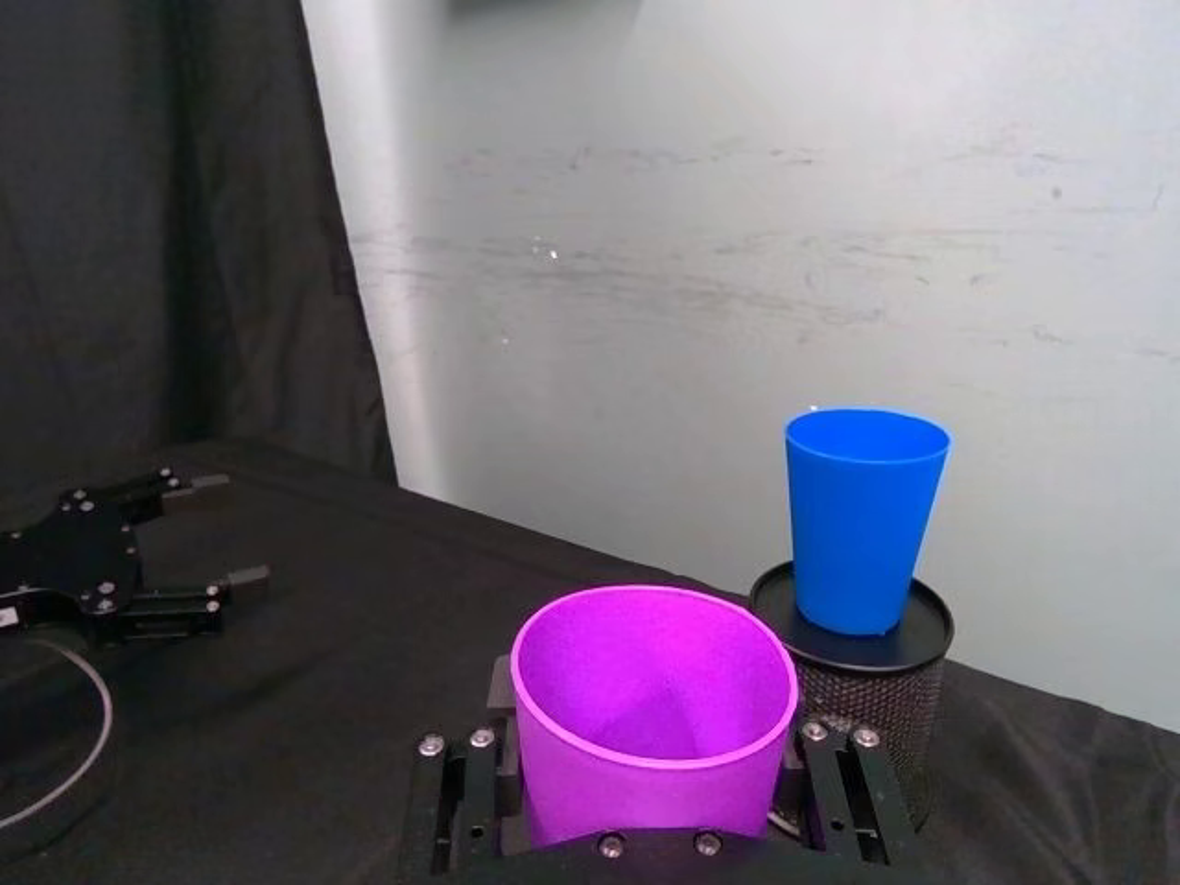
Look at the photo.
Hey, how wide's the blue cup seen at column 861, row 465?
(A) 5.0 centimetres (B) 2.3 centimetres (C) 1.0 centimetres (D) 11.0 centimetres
A
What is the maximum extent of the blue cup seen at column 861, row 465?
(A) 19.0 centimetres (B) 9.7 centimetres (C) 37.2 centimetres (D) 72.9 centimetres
B
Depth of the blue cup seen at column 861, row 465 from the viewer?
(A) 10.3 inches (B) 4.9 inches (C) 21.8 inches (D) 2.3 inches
A
